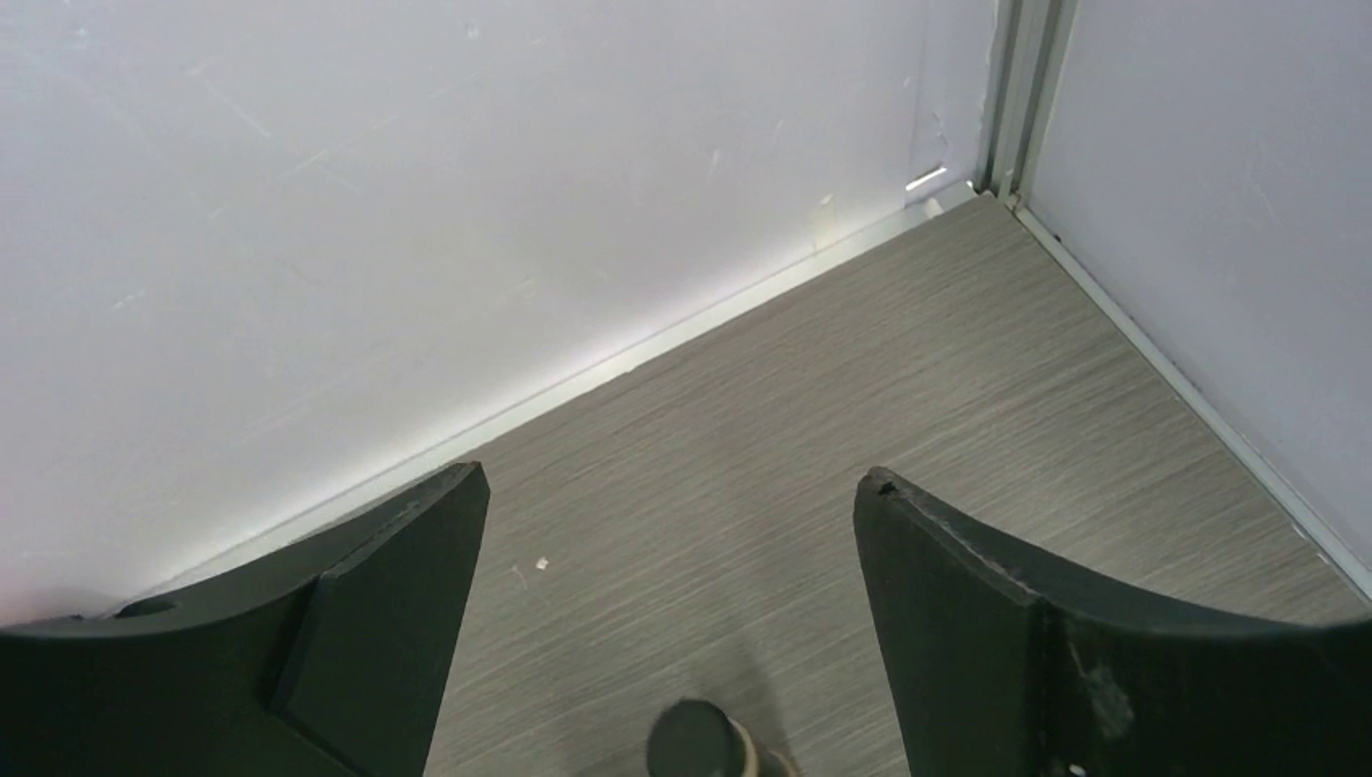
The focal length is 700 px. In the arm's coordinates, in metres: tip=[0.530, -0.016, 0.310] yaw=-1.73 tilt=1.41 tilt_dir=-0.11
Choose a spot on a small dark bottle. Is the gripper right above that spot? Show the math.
Small dark bottle: pixel (702, 745)
Where the gripper would land: (813, 680)
Offset right in the image ≈ -0.037 m
Offset up in the image ≈ -0.038 m
Image right, in the arm's axes = (cos(yaw), sin(yaw)) = (cos(-1.73), sin(-1.73)) = (-0.159, -0.987)
Image up, in the arm's axes = (-sin(yaw), cos(yaw)) = (0.987, -0.159)
Move = offset right × image right + offset up × image up = -0.037 × (-0.159, -0.987) + (-0.038) × (0.987, -0.159) = (-0.032, 0.043) m
New position = tip + move = (0.530, -0.016) + (-0.032, 0.043) = (0.498, 0.027) m
Length of the move = √((-0.032)² + 0.043²) = 0.054 m
Lined up (within 0.02 m)? 0.054 ≥ 0.02, so no
